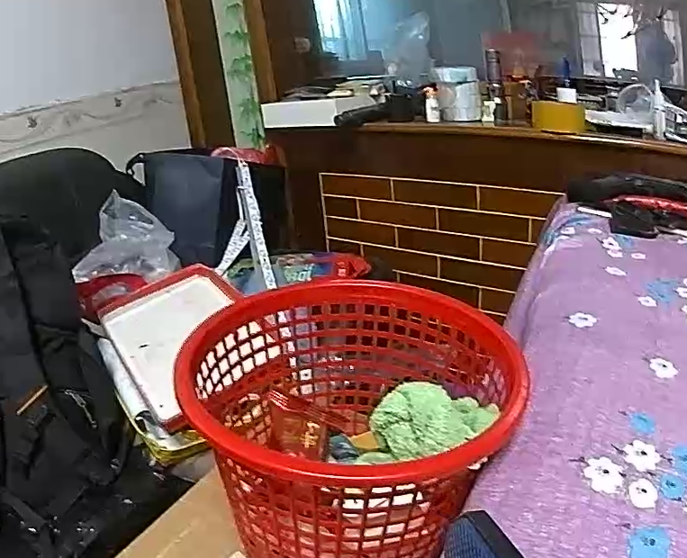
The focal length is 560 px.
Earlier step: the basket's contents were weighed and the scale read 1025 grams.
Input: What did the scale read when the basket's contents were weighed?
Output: 1025 grams
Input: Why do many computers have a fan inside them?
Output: The fan moves air through the computer to keep its parts from overheating.
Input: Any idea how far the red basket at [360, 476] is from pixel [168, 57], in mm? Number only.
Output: 1686
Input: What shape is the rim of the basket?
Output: Round
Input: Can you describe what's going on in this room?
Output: It's a cluttered indoor space with a red plastic laundry-style basket in the foreground, holding a fuzzy green cloth and a few other items. A surface covered in purple fabric is on the right, and bags and a black backpack are piled on the left. Behind them, a wooden counter is crowded with bottles, containers and other small things.
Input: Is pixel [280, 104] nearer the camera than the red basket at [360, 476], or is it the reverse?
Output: red basket at [360, 476]
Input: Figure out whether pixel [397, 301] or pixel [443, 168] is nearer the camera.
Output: pixel [397, 301]
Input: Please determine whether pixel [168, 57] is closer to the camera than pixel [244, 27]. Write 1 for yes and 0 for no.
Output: 0
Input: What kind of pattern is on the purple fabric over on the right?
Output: It has a scattered floral print with white and blue flowers.
